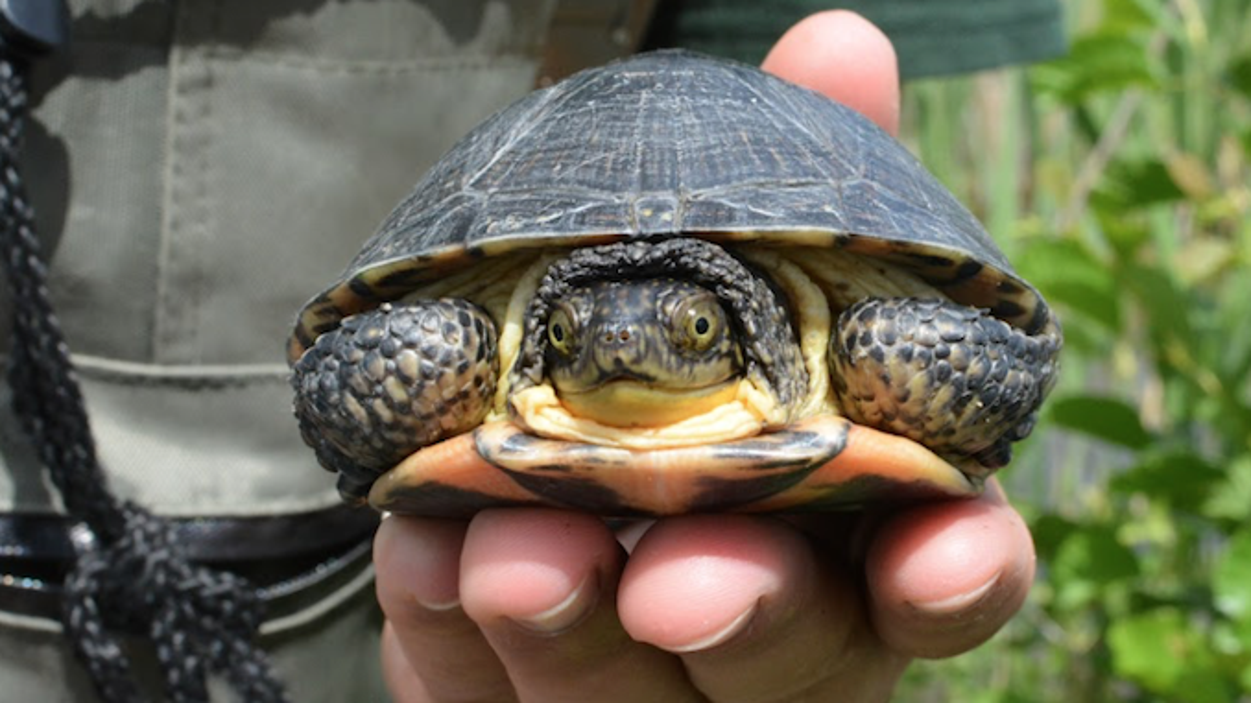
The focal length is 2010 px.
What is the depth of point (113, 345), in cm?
29.7
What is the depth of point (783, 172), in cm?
24.5
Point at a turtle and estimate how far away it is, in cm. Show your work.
Location: (670, 316)
Opposite edges: (294, 333), (1041, 299)
Apparent size = √((1041 - 294)² + (333 - 299)²) = 748 px
True size ≈ 9.0 cm
Distance = focal length × true size / apparent size = 2010 × 9.0 / 748 = 24.2 cm
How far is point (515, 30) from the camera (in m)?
0.316
